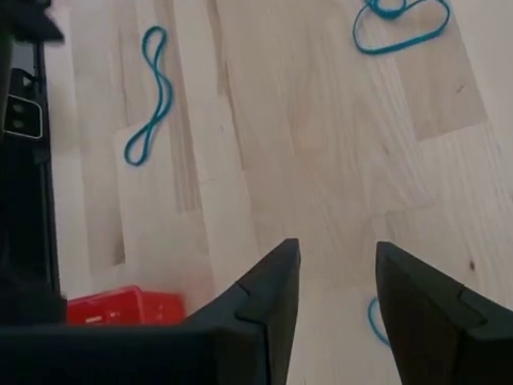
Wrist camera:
the red basket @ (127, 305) depth along approach from fingertips: 11.0 cm
Wrist image vertical direction from the gripper axis for the red basket: Down
the red basket lateral side relative to the gripper: Left
